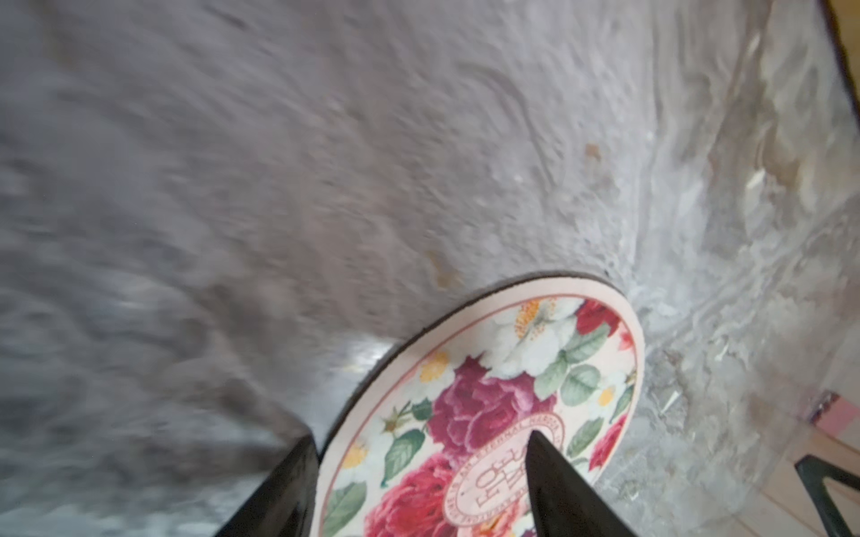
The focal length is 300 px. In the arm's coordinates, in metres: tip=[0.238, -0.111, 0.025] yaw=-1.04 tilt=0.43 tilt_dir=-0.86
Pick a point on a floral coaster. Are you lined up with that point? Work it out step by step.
Floral coaster: at (530, 360)
Spot straight below the gripper: (412, 418)
Gap right in the image ≈ 0.048 m
Gap up in the image ≈ 0.007 m
Image right, in the arm's axes = (cos(yaw), sin(yaw)) = (cos(-1.04), sin(-1.04)) = (0.506, -0.862)
Image up, in the arm's axes = (-sin(yaw), cos(yaw)) = (0.862, 0.506)
Move = gap right × image right + gap up × image up = 0.048 × (0.506, -0.862) + 0.007 × (0.862, 0.506) = (0.030, -0.038) m
Target = tip + move = (0.238, -0.111) + (0.030, -0.038) = (0.268, -0.149) m
Distance to move = √(0.030² + (-0.038)²) = 0.048 m
Lined up (within 0.02 m)? 0.048 ≥ 0.02, so no
